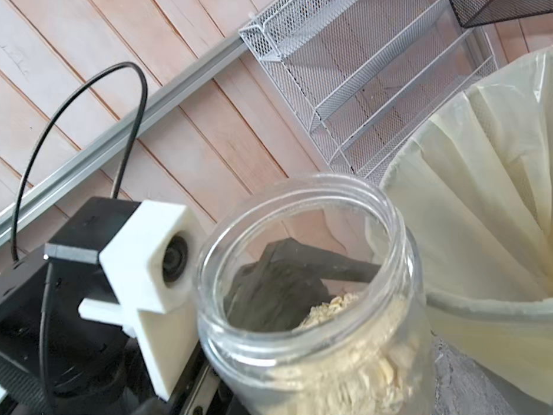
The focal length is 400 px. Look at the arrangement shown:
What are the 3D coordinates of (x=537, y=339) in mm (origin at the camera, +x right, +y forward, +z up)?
(135, 181, -64)

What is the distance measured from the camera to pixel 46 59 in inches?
23.30

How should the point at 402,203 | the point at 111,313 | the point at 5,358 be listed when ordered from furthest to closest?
the point at 402,203, the point at 5,358, the point at 111,313

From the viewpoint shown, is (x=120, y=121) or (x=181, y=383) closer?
(x=181, y=383)

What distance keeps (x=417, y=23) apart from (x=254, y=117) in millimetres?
302

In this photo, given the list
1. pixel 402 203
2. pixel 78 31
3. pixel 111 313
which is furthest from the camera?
pixel 78 31

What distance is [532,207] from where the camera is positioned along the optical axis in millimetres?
377

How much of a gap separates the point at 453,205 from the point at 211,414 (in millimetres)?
278

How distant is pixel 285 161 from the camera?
0.707 metres

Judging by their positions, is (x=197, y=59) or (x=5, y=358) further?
(x=197, y=59)

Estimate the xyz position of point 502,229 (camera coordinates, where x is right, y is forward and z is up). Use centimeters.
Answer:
(23.8, 37.6, -2.1)

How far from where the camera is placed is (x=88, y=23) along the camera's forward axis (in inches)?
23.37

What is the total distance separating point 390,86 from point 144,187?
42.9cm

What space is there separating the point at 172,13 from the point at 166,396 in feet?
1.831

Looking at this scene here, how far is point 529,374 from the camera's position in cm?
19.2

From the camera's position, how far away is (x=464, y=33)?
0.605m

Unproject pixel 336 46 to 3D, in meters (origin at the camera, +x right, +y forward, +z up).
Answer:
(0.101, 0.635, 0.247)

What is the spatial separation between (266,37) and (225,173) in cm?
21.5

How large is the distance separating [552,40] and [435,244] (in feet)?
1.726

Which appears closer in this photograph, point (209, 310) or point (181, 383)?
point (209, 310)

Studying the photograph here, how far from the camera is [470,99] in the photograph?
353 millimetres

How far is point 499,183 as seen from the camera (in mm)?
365

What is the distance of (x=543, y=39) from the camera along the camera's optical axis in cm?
61.4
